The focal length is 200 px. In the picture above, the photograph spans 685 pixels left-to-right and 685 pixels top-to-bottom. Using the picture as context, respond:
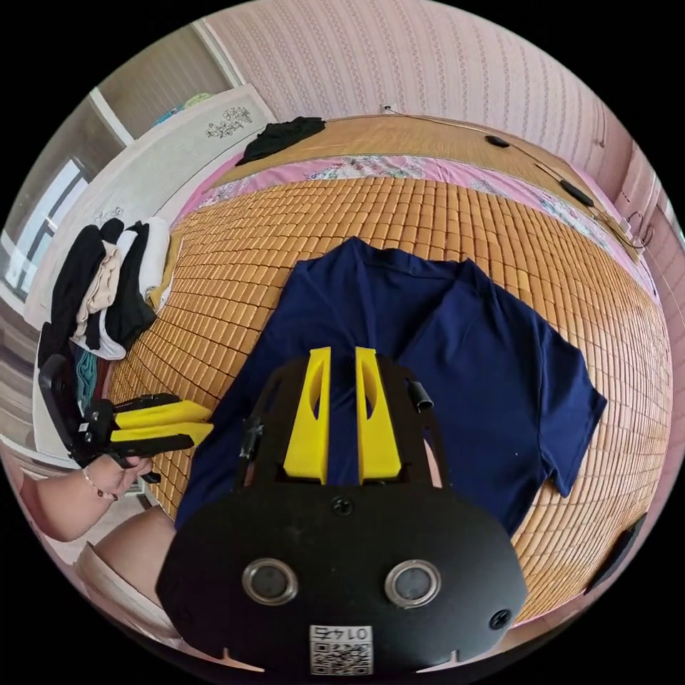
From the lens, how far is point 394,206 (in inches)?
12.75

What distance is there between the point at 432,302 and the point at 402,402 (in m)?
0.197

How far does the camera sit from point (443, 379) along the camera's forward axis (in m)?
0.207

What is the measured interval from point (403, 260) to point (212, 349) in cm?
33.2

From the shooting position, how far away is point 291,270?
318mm

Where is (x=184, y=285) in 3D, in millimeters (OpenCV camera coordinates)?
(-396, -157, 390)

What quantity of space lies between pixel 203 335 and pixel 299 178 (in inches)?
20.31

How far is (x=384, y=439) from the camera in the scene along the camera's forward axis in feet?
0.219

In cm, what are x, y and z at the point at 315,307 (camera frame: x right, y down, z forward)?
(-3.8, -5.5, 26.6)

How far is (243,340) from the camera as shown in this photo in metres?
0.289

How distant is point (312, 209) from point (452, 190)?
31.1 centimetres

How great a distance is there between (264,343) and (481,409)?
0.925 feet

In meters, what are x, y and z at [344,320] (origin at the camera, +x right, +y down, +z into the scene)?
(0.001, -0.037, 0.257)

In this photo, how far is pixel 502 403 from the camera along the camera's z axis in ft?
0.591

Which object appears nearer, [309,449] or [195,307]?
[309,449]

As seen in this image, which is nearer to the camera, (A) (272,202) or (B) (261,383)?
(B) (261,383)

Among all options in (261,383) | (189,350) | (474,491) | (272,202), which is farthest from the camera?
(272,202)

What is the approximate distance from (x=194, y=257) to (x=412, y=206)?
1.823 feet

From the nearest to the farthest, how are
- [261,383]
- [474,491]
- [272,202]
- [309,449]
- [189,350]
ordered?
[309,449] < [474,491] < [261,383] < [189,350] < [272,202]

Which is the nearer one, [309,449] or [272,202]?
[309,449]

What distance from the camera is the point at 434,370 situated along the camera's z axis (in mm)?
212

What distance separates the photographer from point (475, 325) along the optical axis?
21.7 centimetres

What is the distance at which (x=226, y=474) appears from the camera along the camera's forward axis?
21.4 cm
